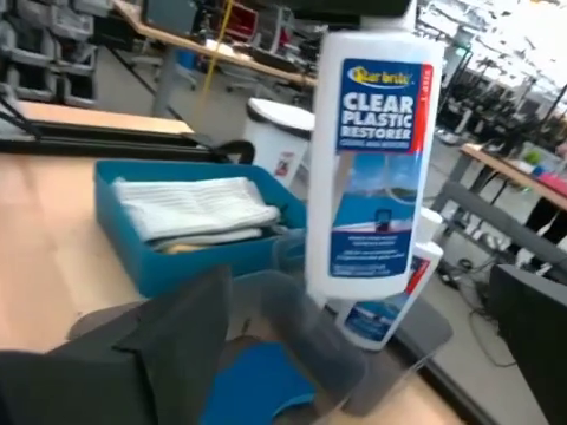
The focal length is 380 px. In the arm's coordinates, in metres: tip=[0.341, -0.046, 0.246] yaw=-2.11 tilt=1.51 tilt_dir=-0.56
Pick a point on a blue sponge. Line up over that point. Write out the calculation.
Blue sponge: at (261, 385)
Spot straight below the gripper: below the image
Offset right in the image: about 0.006 m
Offset up in the image: about 0.152 m
Image right, in the arm's axes = (cos(yaw), sin(yaw)) = (cos(-2.11), sin(-2.11)) = (-0.513, -0.858)
Image up, in the arm's axes = (-sin(yaw), cos(yaw)) = (0.858, -0.513)
Move = offset right * image right + offset up * image up = 0.006 * (-0.513, -0.858) + 0.152 * (0.858, -0.513) = (0.127, -0.083) m
New position = tip + move = (0.341, -0.046) + (0.127, -0.083) = (0.468, -0.129) m
Distance to move = sqrt(0.127^2 + (-0.083)^2) = 0.152 m
Lined up before the move (within 0.02 m)? 0.152 >= 0.02, so no
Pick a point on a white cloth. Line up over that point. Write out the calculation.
White cloth: at (206, 207)
Spot straight below the gripper: below the image
Offset right in the image: about -0.116 m
Offset up in the image: about 0.353 m
Image right, in the arm's axes = (cos(yaw), sin(yaw)) = (cos(-2.11), sin(-2.11)) = (-0.513, -0.858)
Image up, in the arm's axes = (-sin(yaw), cos(yaw)) = (0.858, -0.513)
Move = offset right * image right + offset up * image up = -0.116 * (-0.513, -0.858) + 0.353 * (0.858, -0.513) = (0.362, -0.082) m
New position = tip + move = (0.341, -0.046) + (0.362, -0.082) = (0.703, -0.128) m
Distance to move = sqrt(0.362^2 + (-0.082)^2) = 0.371 m
Lined up before the move (within 0.02 m)? 0.371 >= 0.02, so no
